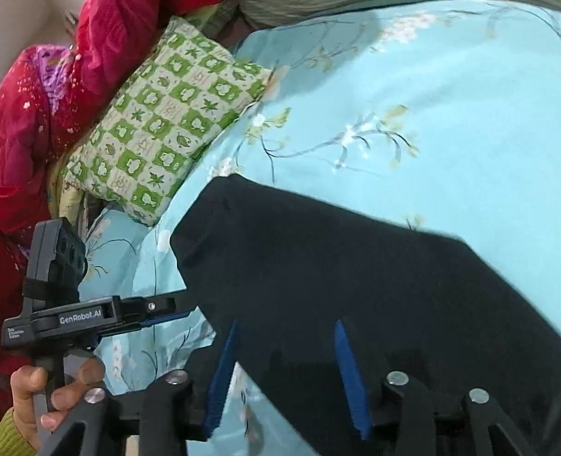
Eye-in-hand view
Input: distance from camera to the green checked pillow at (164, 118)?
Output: 371 mm
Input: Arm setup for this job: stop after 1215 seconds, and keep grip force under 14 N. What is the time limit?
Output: 1215 seconds
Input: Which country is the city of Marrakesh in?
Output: Marrakesh is in Morocco.
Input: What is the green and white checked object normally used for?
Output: It is a pillow, normally used for resting the head on.
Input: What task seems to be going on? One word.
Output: Folding
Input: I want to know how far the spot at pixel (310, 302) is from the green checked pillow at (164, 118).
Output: 338 mm
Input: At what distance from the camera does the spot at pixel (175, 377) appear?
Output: 74 mm
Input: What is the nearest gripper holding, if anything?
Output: Nothing clearly; its fingers look open
